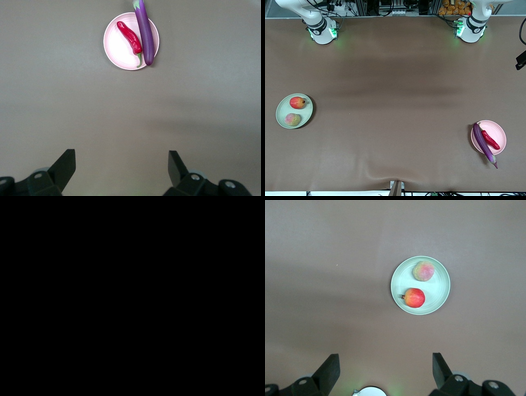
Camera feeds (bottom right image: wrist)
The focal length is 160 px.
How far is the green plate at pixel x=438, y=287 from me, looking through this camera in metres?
0.621

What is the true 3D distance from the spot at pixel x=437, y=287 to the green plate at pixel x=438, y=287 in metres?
0.007

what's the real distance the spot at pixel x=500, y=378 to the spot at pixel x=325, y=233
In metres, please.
0.952

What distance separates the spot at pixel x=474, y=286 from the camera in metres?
0.616

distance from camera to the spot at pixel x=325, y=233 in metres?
0.596

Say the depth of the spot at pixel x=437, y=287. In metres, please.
0.621

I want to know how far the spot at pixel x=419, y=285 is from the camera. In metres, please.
0.622

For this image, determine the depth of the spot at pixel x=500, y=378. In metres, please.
0.693

